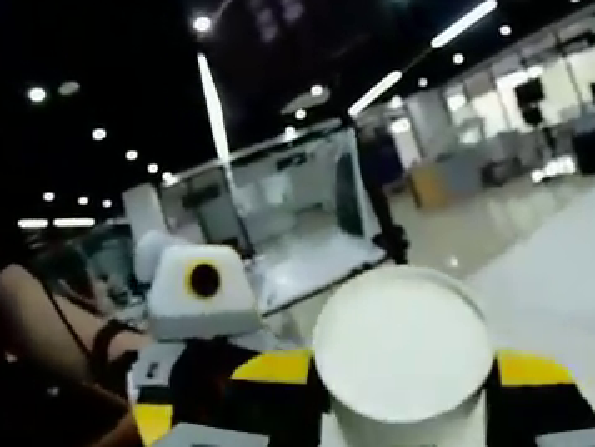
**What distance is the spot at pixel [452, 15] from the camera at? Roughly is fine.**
13ft

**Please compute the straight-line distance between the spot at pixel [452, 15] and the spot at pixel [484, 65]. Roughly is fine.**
4ft

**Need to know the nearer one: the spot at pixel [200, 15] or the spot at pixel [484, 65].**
The spot at pixel [200, 15]

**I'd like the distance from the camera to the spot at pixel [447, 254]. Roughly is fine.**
11ft

